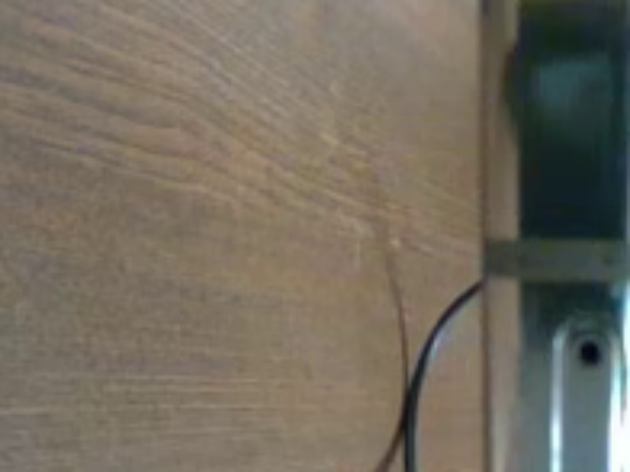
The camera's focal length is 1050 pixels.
[request] Work out how far the spot at 551,454 is from the camera's viewpoint.
[reply] 65 millimetres
[request] Can you tell how far the spot at 512,460 is from the camera?
[reply] 66 millimetres
[request] Quick one: the spot at 599,223 or the spot at 139,245, which is farther out from the camera?
[reply] the spot at 139,245
[request] Is the spot at 53,56 less than 400 millimetres out from the lens?
[reply] yep
[request] Of the two, the spot at 62,451 and the spot at 342,467, which is closest to the camera?
[reply] the spot at 62,451
